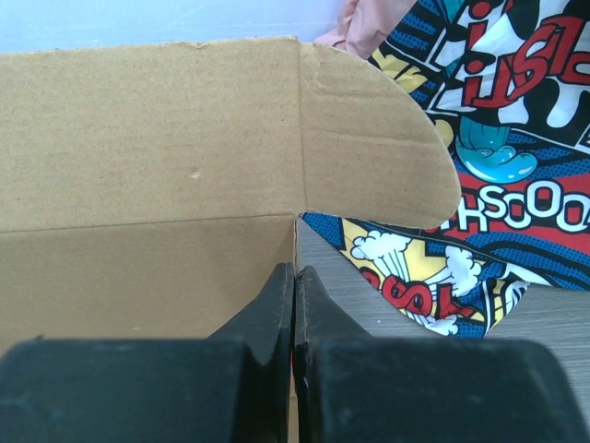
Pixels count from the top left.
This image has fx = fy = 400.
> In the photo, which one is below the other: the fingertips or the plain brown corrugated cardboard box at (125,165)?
The fingertips.
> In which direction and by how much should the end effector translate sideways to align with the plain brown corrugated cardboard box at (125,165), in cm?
Left: 5.4 cm.
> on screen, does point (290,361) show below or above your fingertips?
Below.
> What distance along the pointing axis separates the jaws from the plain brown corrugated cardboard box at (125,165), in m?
0.016 m.
